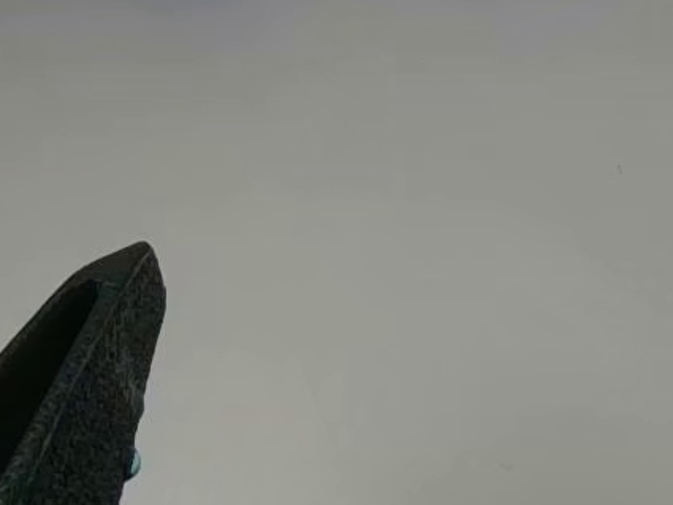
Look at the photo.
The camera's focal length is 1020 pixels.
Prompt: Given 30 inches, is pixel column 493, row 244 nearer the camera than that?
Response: Yes

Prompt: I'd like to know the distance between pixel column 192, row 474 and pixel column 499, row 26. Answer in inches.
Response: About 9.2 inches.

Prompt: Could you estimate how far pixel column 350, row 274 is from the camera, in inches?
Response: Somewhere near 12.5 inches.

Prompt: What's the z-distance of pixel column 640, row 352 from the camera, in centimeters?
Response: Roughly 27.5 centimeters from the viewpoint.

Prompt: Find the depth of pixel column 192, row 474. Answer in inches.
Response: 10.6 inches from the camera.

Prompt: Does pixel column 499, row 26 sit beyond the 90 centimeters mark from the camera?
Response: No

